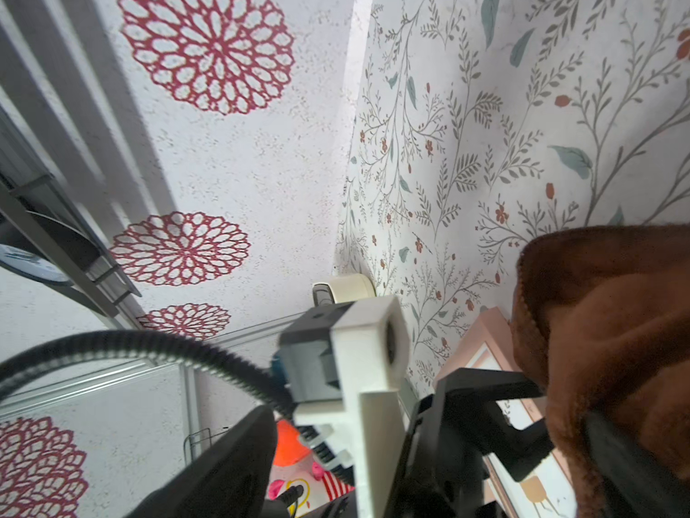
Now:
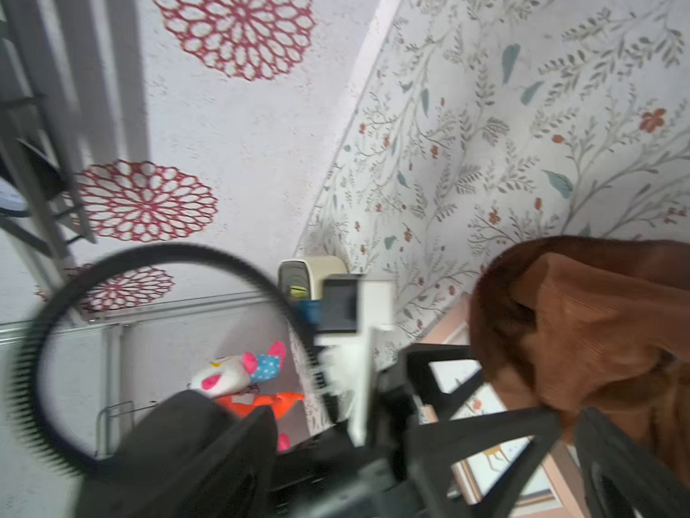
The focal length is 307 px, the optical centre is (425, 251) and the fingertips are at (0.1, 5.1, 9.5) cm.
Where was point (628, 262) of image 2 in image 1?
out of view
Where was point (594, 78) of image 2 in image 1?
[600, 3]
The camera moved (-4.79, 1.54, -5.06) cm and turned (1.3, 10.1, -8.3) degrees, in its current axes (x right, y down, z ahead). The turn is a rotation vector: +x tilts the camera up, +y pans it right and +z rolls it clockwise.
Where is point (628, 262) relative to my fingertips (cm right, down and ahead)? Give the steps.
Same point in image 1: out of view, so can't triangulate
Depth ≈ 19.7 cm
Right of the camera = (x - centre x) × depth / focal length = (628 - 425) × 19.7 / 307 = 13.0 cm
Down from the camera = (y - centre y) × depth / focal length = (262 - 251) × 19.7 / 307 = 0.7 cm
Offset = (right, down, depth) - fingertips = (13.0, 0.7, 19.7) - (0.1, 5.1, 9.5) = (12.9, -4.4, 10.2) cm
Is that point where the fingertips would close? no
